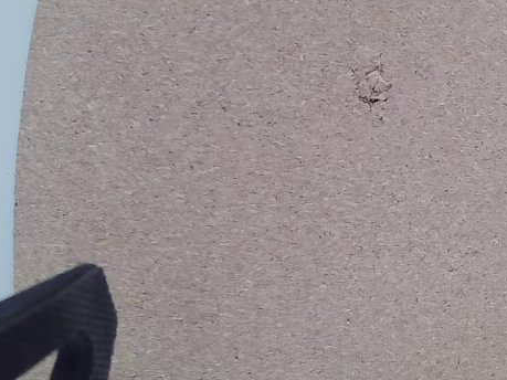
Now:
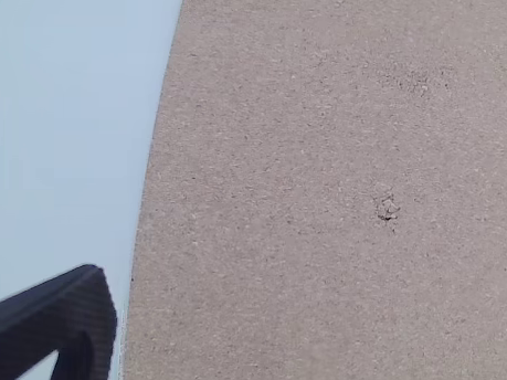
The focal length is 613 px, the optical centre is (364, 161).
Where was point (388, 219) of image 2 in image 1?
[373, 101]
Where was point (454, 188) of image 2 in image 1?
[474, 57]
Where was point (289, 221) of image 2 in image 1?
[225, 107]
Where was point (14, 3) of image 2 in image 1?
out of view
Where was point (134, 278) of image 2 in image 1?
[16, 202]
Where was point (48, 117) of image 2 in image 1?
out of view
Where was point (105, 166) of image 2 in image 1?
out of view
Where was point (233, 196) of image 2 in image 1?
[143, 73]
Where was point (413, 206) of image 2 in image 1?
[412, 82]
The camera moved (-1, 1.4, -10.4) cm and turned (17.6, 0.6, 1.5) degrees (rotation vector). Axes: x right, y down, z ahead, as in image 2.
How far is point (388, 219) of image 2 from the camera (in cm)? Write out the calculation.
Same point in image 1: (373, 101)
Lens distortion: small
Without the rotation = (373, 101) rotated by (-17.6, -0.6, -1.5) degrees = (368, 291)
Shift in y = 291 - 219 = 72 px
Pixels from centre = 291 - 161 = 130 px
Depth = (focal length · move down - pixels from centre · move ahead) / shift = (613 · 1.4 - 130 · (-10.4)) / 72 = (858.2 - (-1352)) / 72 = 2210.2 / 72 = 30.7 cm
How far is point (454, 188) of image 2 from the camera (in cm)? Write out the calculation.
Same point in image 1: (474, 57)
Lens distortion: small
Without the rotation = (474, 57) rotated by (-17.6, -0.6, -1.5) degrees = (467, 244)
Shift in y = 244 - 188 = 56 px
Pixels from centre = 244 - 161 = 83 px
Depth = (focal length · move down - pixels from centre · move ahead) / shift = (613 · 1.4 - 83 · (-10.4)) / 56 = (858.2 - (-863.2)) / 56 = 1721.4 / 56 = 30.7 cm
